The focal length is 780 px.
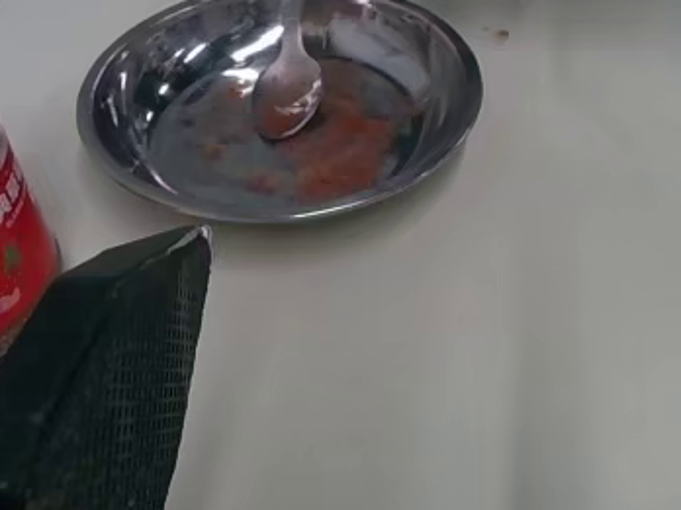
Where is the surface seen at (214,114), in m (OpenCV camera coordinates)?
(-0.047, -0.053, 0.293)

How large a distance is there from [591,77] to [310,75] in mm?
115

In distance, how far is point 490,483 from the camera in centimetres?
19.5

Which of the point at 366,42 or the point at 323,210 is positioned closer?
the point at 323,210

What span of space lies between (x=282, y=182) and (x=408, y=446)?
104 millimetres

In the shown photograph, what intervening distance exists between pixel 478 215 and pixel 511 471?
0.090 meters

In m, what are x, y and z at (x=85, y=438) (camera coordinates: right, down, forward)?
(-0.021, 0.015, 0.069)

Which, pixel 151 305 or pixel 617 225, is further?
pixel 617 225

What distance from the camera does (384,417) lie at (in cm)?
20.9

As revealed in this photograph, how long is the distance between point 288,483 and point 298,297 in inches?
2.31

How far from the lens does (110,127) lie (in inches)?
10.63

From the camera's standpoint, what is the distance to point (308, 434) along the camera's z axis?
20.7 cm

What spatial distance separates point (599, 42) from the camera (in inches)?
12.67

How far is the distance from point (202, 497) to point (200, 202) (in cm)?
8.8

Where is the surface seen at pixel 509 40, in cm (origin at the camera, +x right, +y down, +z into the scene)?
(7.3, -9.3, 32.5)

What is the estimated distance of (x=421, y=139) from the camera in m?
0.267

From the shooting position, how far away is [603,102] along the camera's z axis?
0.293 m

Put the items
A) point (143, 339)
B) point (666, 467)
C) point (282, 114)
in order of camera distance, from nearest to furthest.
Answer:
point (143, 339), point (666, 467), point (282, 114)

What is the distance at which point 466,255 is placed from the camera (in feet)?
0.805

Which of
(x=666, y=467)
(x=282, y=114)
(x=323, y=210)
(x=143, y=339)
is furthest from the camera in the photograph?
(x=282, y=114)

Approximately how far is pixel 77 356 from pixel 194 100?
241 mm

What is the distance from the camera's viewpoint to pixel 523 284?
0.236m

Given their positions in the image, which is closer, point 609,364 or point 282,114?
point 609,364
